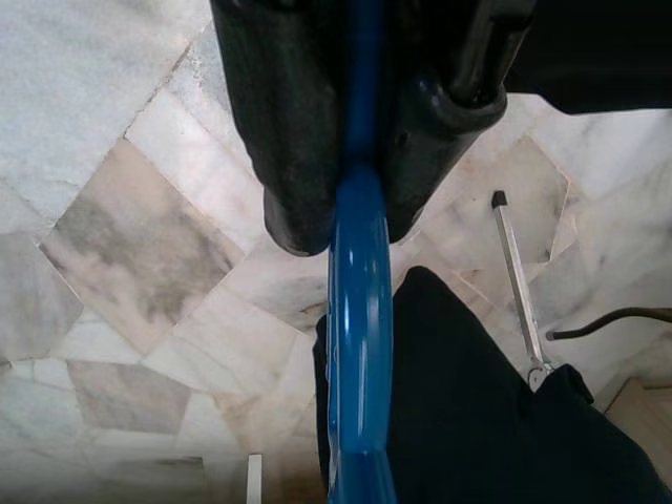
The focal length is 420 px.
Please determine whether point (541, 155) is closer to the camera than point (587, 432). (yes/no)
No

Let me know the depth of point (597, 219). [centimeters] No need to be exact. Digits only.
85

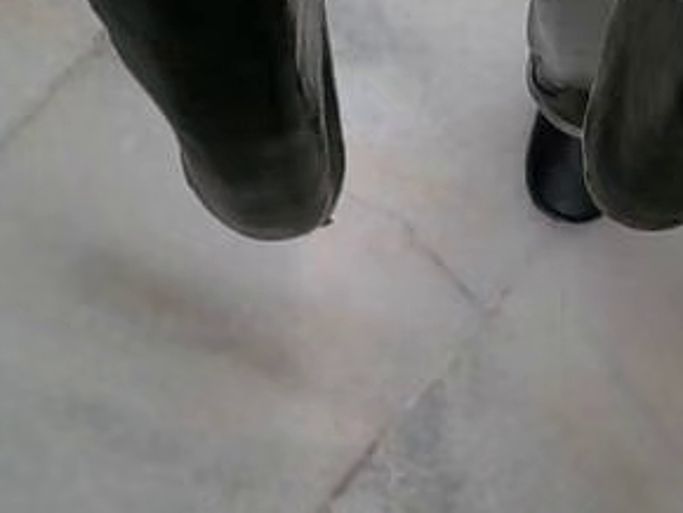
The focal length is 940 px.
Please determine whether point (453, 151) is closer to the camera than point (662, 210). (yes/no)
No

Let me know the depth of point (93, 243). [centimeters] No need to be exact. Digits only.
62

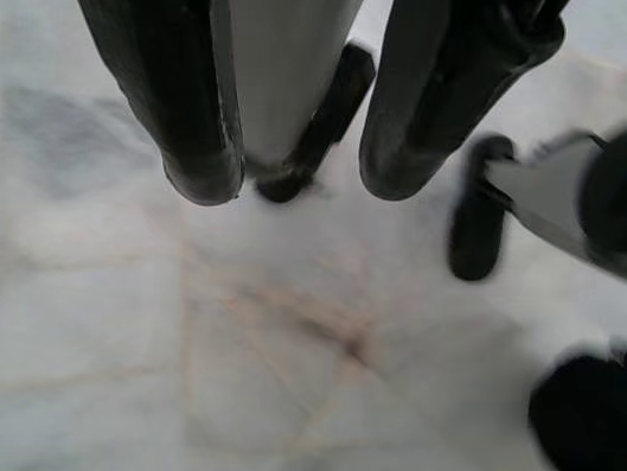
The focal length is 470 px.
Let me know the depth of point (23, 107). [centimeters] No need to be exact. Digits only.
56

